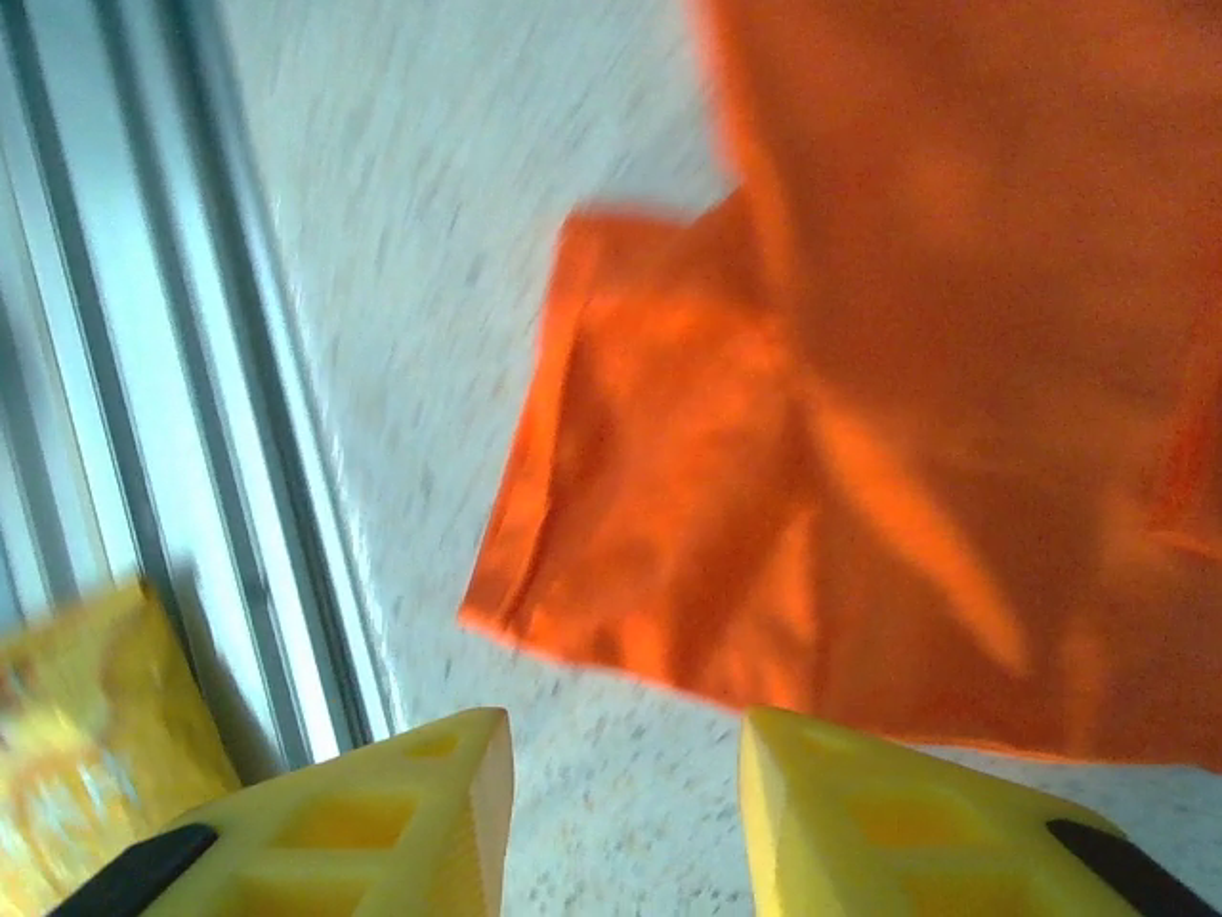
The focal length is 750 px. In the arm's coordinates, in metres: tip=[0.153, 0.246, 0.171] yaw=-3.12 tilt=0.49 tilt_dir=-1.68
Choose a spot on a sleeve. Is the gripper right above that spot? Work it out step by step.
Sleeve: pixel (650, 497)
Spot straight below the gripper: (590, 586)
Gap right in the picture ≈ 0.020 m
Gap up in the picture ≈ 0.030 m
Picture right, in the arm's axes = (cos(yaw), sin(yaw)) = (cos(-3.12), sin(-3.12)) = (-1.000, -0.022)
Picture up, in the arm's axes = (-sin(yaw), cos(yaw)) = (0.022, -1.000)
Move = gap right × picture right + gap up × picture up = 0.020 × (-1.000, -0.022) + 0.030 × (0.022, -1.000) = (-0.019, -0.030) m
Target = tip + move = (0.153, 0.246) + (-0.019, -0.030) = (0.134, 0.216) m
Length of the move = √((-0.019)² + (-0.030)²) = 0.036 m
Lined up (within 0.02 m)? 0.036 ≥ 0.02, so no
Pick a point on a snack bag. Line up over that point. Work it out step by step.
Snack bag: pixel (67, 767)
Spot straight below the gripper: (590, 586)
Gap right in the picture ≈ -0.152 m
Gap up in the picture ≈ -0.048 m
Picture right, in the arm's axes = (cos(yaw), sin(yaw)) = (cos(-3.12), sin(-3.12)) = (-1.000, -0.022)
Picture up, in the arm's axes = (-sin(yaw), cos(yaw)) = (0.022, -1.000)
Move = gap right × picture right + gap up × picture up = -0.152 × (-1.000, -0.022) + (-0.048) × (0.022, -1.000) = (0.151, 0.051) m
Target = tip + move = (0.153, 0.246) + (0.151, 0.051) = (0.304, 0.297) m
Length of the move = √(0.151² + 0.051²) = 0.159 m
Lined up already (within 0.02 m)? 0.159 ≥ 0.02, so no
